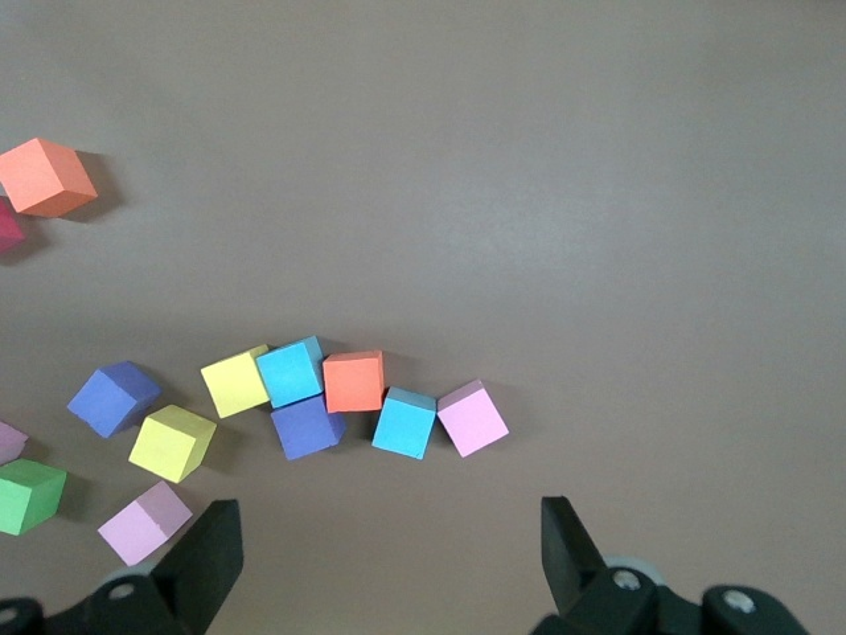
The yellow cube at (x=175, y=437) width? Around 8 centimetres.
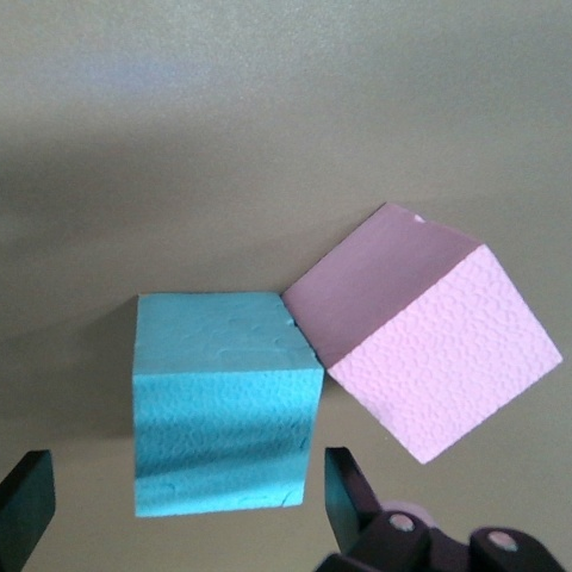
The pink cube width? Around 6 centimetres.
